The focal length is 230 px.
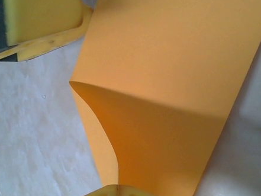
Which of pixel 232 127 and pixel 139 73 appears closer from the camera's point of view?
pixel 232 127

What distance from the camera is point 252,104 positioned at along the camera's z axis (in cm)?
10.6

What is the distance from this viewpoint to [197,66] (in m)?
0.122

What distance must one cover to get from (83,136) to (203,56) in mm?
110

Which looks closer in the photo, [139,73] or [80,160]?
[139,73]

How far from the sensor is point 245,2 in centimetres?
11.0

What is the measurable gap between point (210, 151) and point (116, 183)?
0.071 metres

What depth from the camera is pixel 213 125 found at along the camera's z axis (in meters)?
0.117

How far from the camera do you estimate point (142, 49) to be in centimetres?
14.3

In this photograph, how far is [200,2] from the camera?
123 mm

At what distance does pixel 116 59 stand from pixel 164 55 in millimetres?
35

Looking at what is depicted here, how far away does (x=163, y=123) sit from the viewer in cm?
13.2

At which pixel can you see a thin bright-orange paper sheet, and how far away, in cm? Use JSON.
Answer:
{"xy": [181, 54], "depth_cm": 12.8}

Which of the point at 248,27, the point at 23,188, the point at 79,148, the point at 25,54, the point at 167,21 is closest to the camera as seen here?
the point at 248,27

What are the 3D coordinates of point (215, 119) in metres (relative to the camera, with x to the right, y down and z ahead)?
(0.041, 0.011, 0.116)

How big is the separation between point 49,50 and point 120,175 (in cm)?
10.4

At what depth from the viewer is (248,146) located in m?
0.106

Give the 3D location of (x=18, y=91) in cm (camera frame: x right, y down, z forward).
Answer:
(-13.2, -0.8, 26.6)
